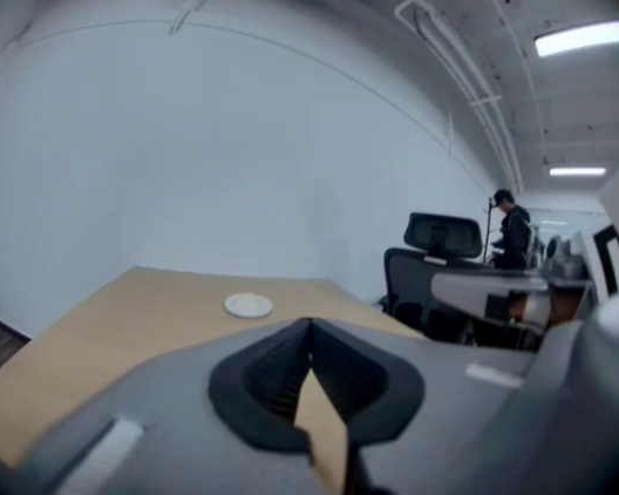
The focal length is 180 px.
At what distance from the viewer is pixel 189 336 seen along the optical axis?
289 millimetres

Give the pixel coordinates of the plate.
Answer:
[249,307]

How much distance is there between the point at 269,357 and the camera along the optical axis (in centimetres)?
7.1

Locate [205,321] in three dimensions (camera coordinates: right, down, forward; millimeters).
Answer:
(-230, 172, 349)

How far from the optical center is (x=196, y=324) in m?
0.330

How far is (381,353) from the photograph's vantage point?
6.6 centimetres

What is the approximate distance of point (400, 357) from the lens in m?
0.062

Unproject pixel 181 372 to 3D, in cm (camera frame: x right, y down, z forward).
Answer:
(-4.4, 4.5, 4.7)

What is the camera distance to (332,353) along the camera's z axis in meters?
0.088

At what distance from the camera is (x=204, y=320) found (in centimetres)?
35.0

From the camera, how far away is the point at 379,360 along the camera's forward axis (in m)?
0.062

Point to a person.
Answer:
(510,228)
